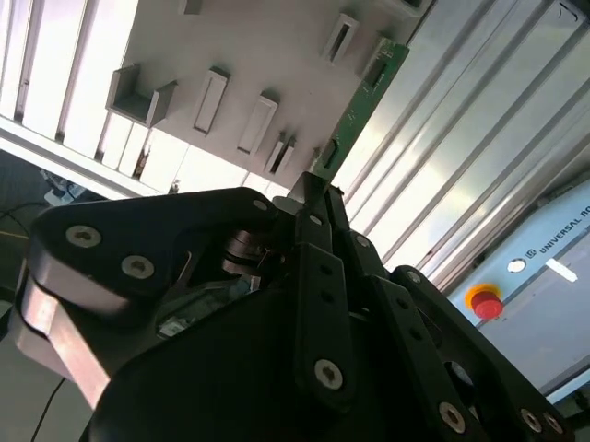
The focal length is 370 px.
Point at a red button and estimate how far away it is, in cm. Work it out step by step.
Location: (489, 308)
Edges: (480, 292), (493, 318)
Span in pixels = √((493 − 480)² + (318 − 292)²) = 29 px
Real span ≈ 3.0 cm
Distance = focal length × real span ÷ span in pixels = 370 × 3.0 ÷ 29 = 38.3 cm
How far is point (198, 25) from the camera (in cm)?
29.5
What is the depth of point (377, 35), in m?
0.294
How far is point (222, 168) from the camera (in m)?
0.366
